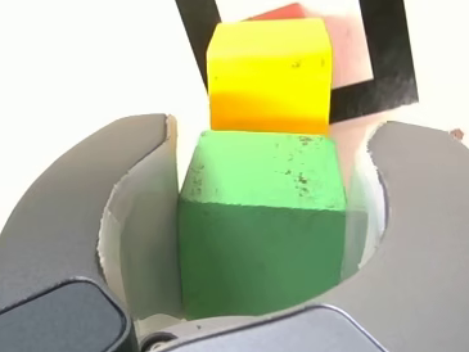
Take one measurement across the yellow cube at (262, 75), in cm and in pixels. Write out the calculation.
Actual size ≈ 4.0 cm
Opposite edges: (207, 75), (332, 75)
Size in pixels = 332 − 207 = 125 px
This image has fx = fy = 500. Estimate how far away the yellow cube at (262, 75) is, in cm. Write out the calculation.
Distance from the camera = focal length × actual size ÷ size in pixels = 500 × 4.0 ÷ 125 = 16.0 cm
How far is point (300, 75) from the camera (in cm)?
16.1
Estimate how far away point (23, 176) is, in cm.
30.1
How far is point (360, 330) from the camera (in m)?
0.059
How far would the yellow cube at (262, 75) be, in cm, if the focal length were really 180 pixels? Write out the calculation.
Distance from the camera = focal length × actual size ÷ size in pixels = 180 × 4.0 ÷ 125 = 5.8 cm
